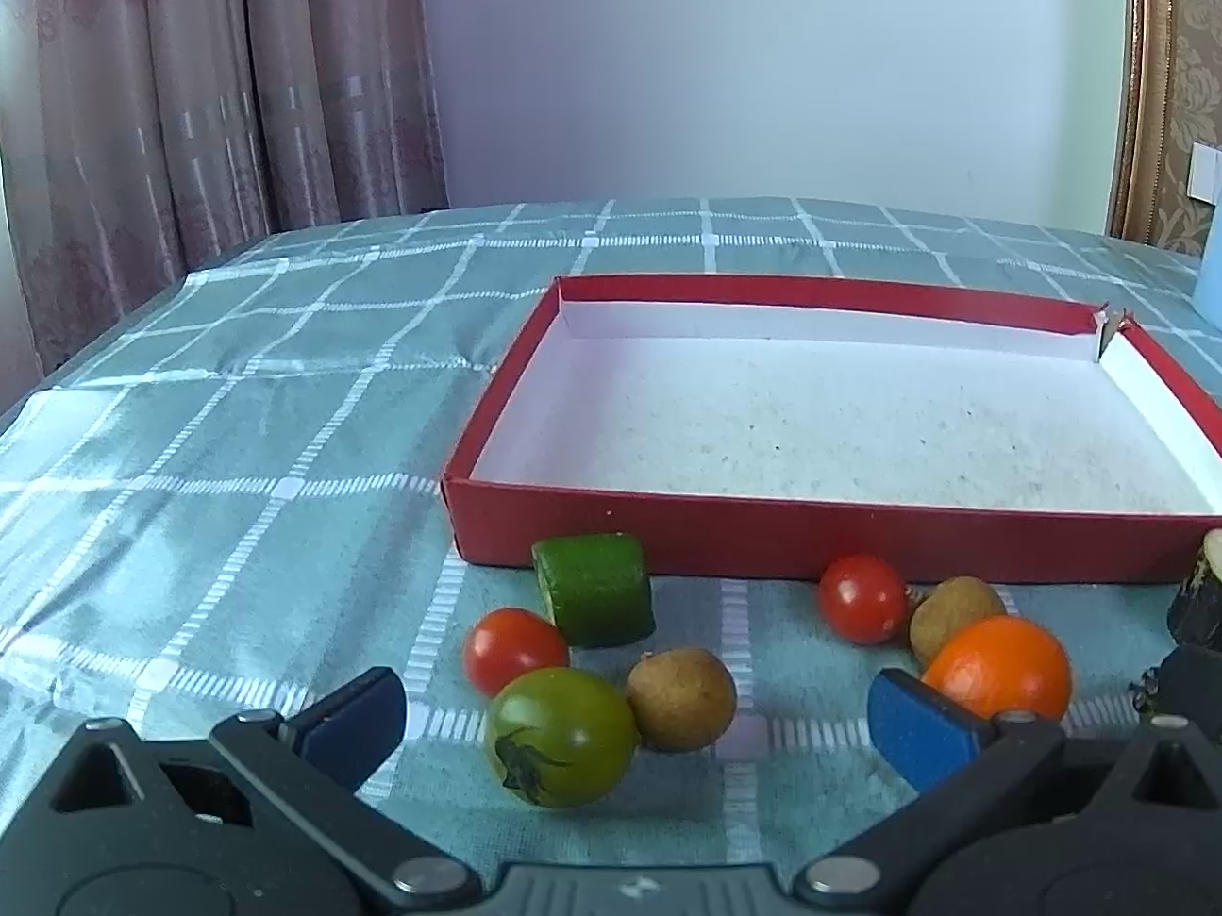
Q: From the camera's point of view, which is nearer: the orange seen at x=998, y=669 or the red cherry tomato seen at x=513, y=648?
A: Looks like the orange.
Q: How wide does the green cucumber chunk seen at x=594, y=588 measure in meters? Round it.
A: 0.03 m, roughly.
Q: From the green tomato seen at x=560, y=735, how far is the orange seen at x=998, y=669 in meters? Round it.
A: Straight line: 0.10 m.
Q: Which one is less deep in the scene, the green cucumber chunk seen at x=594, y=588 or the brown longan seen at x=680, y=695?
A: Closer: the brown longan
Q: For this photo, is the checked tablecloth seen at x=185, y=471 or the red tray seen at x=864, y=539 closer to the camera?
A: The red tray is closer to the camera.
